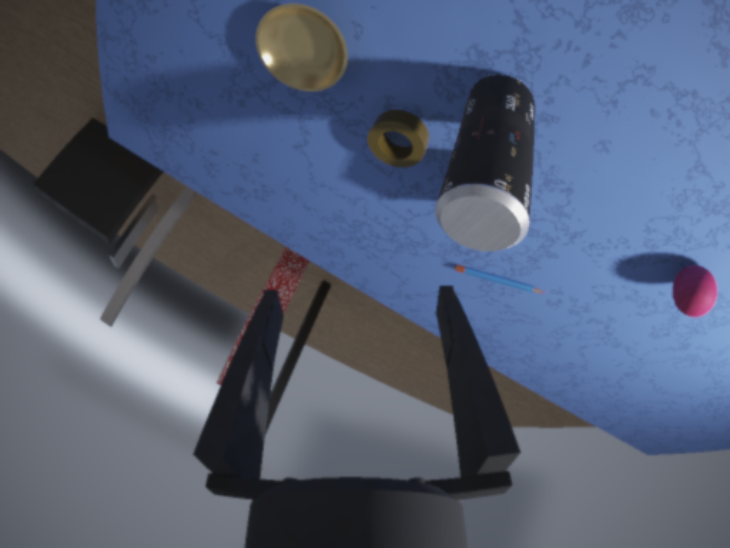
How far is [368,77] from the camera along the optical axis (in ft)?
0.906

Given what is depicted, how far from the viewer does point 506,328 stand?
56.4cm

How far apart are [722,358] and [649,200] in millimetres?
416

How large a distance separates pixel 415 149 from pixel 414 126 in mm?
22

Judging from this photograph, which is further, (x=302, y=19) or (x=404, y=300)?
(x=404, y=300)

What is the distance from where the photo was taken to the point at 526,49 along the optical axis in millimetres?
205

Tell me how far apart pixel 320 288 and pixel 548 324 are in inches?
90.98

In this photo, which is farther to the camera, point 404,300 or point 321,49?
point 404,300

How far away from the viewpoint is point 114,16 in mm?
266

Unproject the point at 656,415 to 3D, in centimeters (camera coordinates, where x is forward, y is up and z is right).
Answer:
(67.4, -36.5, 75.0)

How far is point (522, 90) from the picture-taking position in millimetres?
220

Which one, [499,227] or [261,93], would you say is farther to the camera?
[261,93]

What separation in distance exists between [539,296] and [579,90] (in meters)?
0.302

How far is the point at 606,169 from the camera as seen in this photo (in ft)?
0.844

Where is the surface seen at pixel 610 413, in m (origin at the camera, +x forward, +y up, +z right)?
(0.751, -0.363, 0.642)

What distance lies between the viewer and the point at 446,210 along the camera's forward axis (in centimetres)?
18.9

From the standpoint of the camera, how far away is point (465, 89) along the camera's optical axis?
0.254 meters
